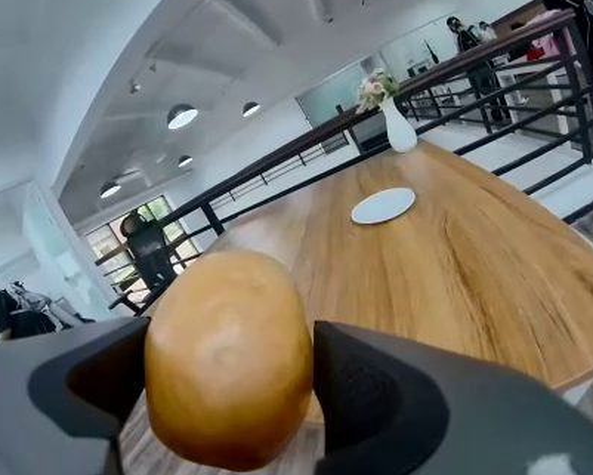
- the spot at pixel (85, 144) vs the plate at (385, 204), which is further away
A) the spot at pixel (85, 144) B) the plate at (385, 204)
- A
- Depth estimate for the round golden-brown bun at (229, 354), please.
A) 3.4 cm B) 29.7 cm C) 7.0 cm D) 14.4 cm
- C
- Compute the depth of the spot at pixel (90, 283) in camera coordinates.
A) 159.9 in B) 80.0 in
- B
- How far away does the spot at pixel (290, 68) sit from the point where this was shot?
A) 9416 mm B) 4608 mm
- B
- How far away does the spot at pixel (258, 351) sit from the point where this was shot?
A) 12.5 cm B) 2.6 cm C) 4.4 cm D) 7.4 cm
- D
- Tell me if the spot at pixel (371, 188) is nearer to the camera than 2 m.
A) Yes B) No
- A
